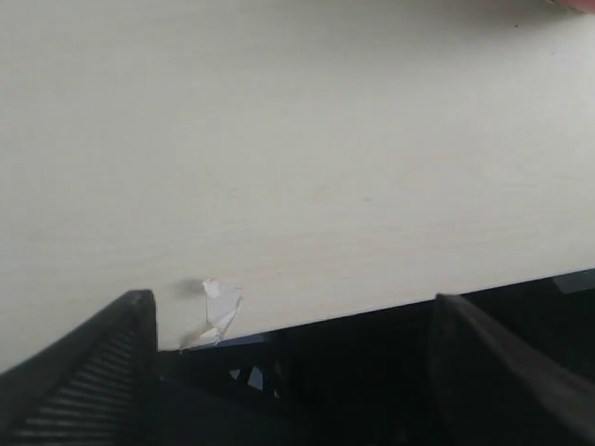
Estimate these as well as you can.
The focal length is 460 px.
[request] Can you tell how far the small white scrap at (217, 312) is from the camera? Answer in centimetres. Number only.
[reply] 26.2
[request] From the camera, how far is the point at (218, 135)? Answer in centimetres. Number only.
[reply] 23.2
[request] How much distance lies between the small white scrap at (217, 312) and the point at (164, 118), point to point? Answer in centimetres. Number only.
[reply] 11.0
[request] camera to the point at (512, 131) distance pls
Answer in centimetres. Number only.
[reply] 25.2
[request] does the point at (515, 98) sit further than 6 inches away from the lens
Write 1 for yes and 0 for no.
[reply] 1
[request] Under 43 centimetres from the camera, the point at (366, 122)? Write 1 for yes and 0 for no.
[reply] 1
